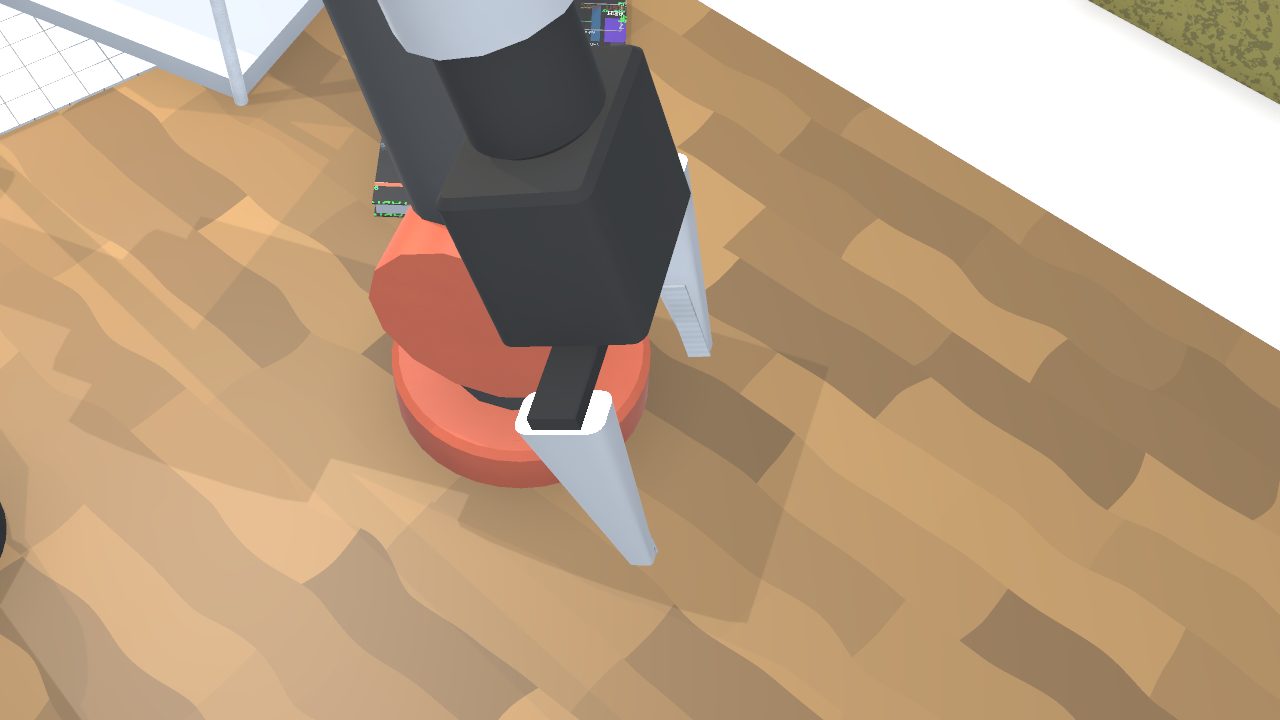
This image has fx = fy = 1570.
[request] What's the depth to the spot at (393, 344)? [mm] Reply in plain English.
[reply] Around 843 millimeters.
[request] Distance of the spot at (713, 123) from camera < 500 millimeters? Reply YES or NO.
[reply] NO
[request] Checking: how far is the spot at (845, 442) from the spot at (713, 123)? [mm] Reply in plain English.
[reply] The distance is about 243 millimeters.
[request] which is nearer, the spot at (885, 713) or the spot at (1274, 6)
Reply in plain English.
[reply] That would be the spot at (885, 713).
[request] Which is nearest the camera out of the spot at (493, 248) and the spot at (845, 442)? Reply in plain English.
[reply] Pretty sure it's the spot at (493, 248).
